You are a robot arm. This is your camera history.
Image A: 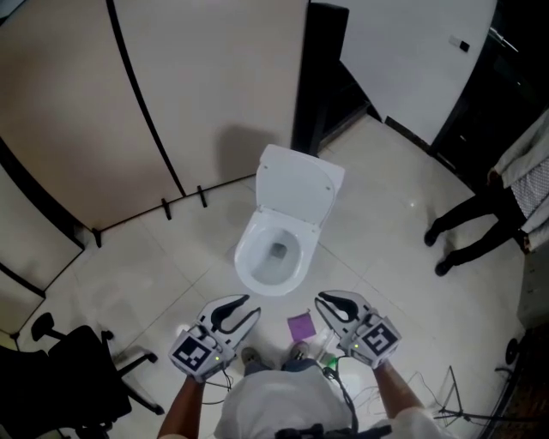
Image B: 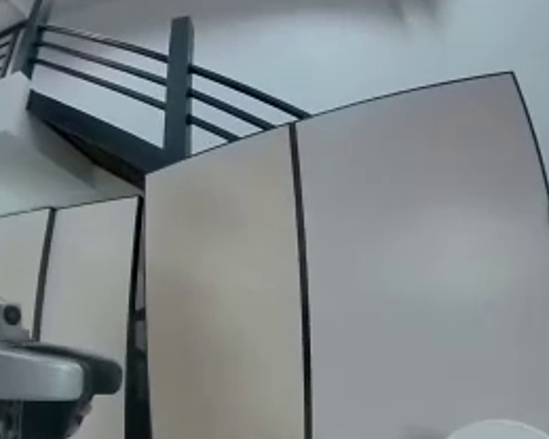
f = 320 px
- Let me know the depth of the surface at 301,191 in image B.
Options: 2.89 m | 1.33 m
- 1.33 m
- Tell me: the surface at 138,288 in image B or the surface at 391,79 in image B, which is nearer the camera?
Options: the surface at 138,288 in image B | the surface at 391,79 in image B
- the surface at 138,288 in image B
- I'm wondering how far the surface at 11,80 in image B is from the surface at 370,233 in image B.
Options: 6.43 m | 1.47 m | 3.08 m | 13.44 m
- 3.08 m
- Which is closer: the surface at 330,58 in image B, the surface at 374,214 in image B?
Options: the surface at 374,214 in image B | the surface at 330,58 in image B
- the surface at 374,214 in image B
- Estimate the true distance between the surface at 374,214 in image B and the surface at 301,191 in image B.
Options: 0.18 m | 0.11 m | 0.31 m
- 0.31 m
